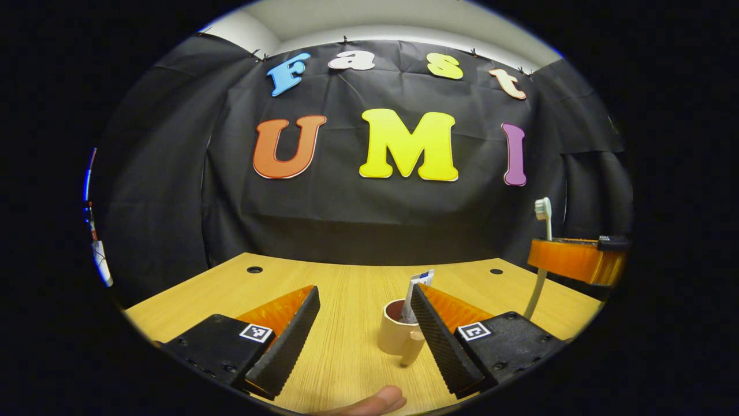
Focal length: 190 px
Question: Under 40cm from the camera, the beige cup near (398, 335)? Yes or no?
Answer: yes

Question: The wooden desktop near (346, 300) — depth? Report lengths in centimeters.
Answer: 34.9cm

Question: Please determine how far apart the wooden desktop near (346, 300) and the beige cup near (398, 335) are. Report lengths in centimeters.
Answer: 19.4cm

